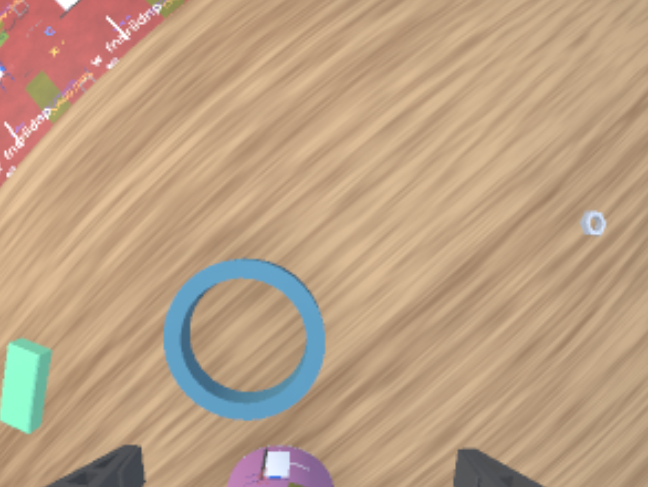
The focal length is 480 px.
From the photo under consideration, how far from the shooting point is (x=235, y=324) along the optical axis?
298 mm

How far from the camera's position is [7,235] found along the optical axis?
29.1 centimetres

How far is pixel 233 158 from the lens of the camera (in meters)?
0.298

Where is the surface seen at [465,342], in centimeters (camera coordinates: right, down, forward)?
(9.4, 6.3, 30.4)

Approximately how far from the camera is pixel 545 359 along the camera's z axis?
306 mm

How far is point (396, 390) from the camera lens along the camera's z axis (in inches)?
11.88

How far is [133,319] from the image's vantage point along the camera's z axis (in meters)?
0.295

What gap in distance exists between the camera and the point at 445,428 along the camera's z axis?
0.995 ft

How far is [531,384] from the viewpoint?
30.6 centimetres

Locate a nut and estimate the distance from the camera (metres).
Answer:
(598, 222), 0.305 metres

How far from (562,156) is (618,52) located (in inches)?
4.36

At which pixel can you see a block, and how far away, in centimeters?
[25, 384], 27.1 centimeters

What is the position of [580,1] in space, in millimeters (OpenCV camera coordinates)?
(198, -197, 309)
